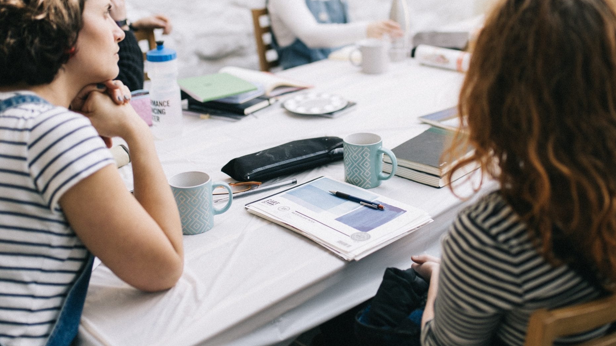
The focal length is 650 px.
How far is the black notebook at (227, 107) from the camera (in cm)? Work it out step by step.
Edges: (188, 103), (273, 103)
Actual span across the view ~ 23.3 cm
Span in the image = 273 - 188 = 85 px
Distance from the camera = focal length * actual span / span in the image = 650 * 23.3 / 85 = 178.2 cm
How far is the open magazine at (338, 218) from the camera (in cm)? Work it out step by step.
Edges: (245, 207), (431, 219)
Actual span across the view ~ 34.1 cm
Span in the image = sqrt((431 - 245)**2 + (219 - 207)**2) = 186 px
Distance from the camera = focal length * actual span / span in the image = 650 * 34.1 / 186 = 119.2 cm
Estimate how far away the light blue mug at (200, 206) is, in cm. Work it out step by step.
Edges: (171, 190), (232, 190)
Actual span across the view ~ 10.7 cm
Span in the image = 232 - 171 = 61 px
Distance from the camera = focal length * actual span / span in the image = 650 * 10.7 / 61 = 114.0 cm
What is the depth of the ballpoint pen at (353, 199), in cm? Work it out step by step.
Edges: (329, 192), (384, 208)
Actual span across the view ~ 10.8 cm
Span in the image = sqrt((384 - 329)**2 + (208 - 192)**2) = 57 px
Distance from the camera = focal length * actual span / span in the image = 650 * 10.8 / 57 = 123.2 cm
